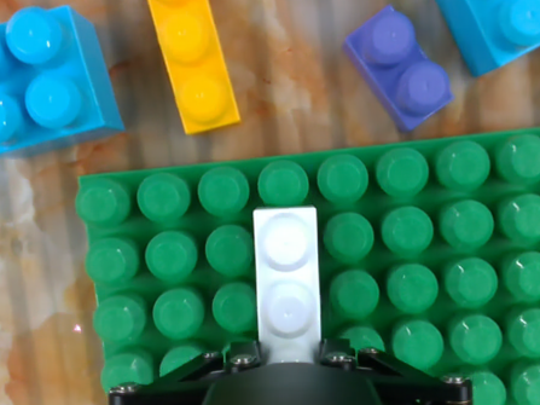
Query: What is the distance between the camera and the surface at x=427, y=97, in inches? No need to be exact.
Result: roughly 11 in
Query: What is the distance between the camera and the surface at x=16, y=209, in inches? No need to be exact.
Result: roughly 13 in
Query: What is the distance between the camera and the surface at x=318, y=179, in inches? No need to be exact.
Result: roughly 11 in
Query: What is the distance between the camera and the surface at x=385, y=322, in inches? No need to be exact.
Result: roughly 12 in
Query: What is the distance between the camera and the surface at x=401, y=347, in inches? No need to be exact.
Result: roughly 11 in
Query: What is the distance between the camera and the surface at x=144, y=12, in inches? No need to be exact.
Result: roughly 12 in
